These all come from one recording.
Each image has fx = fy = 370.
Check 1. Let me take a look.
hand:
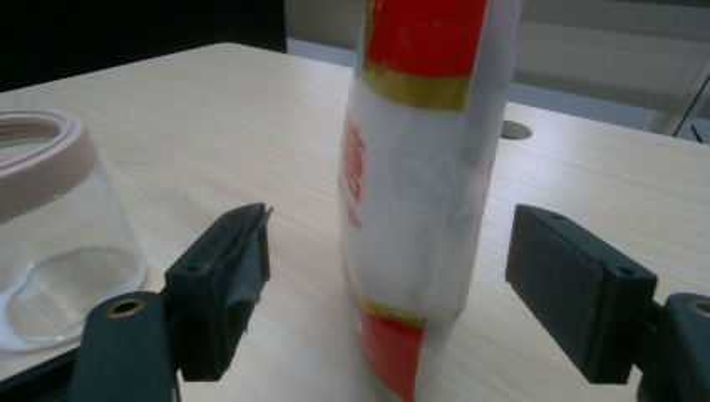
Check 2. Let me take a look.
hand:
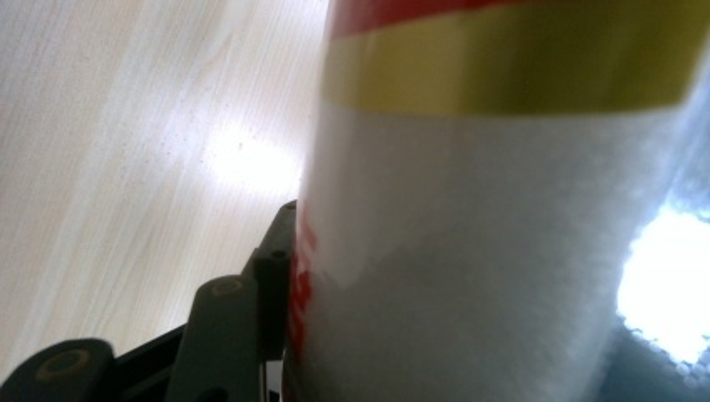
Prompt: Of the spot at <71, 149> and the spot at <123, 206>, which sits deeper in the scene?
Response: the spot at <123, 206>

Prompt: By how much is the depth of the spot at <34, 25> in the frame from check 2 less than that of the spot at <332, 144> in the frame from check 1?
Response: 8.7 inches

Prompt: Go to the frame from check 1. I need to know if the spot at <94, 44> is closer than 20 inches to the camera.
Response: no

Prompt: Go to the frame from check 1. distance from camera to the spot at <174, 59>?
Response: roughly 23.5 inches

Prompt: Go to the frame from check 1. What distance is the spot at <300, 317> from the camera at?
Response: roughly 7.6 inches

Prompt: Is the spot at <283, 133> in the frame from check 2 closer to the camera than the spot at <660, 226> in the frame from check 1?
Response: no

